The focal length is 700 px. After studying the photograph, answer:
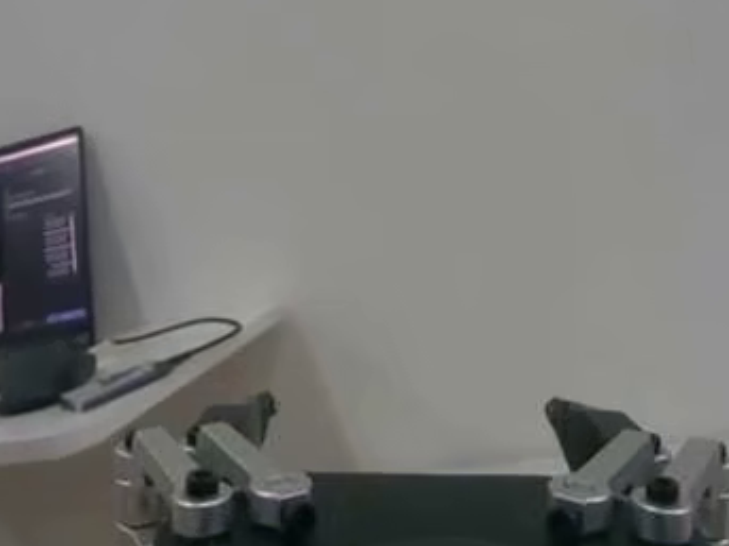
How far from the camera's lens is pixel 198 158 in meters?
0.81

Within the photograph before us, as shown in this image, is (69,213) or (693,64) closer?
(693,64)

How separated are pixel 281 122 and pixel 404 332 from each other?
26.6 centimetres

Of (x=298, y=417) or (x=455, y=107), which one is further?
(x=298, y=417)

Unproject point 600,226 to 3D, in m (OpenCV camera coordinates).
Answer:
(0.231, -0.046, 0.676)

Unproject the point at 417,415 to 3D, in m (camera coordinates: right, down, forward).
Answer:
(0.058, 0.152, 0.761)

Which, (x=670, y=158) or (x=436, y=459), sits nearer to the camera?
(x=670, y=158)

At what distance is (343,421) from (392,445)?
2.37 inches

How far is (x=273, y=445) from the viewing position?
0.82 m

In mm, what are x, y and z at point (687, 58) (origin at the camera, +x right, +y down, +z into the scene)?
(302, -200, 632)

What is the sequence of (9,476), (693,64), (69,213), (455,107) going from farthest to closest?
(9,476) → (69,213) → (455,107) → (693,64)

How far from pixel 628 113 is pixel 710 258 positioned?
0.517 ft

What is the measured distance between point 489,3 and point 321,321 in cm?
37.9

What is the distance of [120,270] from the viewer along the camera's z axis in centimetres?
85.7

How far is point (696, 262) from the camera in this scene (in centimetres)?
65.4

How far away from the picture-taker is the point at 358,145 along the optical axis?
74.4 centimetres

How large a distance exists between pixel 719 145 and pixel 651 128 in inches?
2.47

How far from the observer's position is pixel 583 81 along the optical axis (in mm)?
664

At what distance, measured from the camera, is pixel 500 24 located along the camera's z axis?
0.68m

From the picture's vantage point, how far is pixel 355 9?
72.5 cm

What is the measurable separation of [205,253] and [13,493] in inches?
17.61

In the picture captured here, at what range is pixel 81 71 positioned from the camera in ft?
2.75

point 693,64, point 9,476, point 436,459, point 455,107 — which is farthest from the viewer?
point 9,476
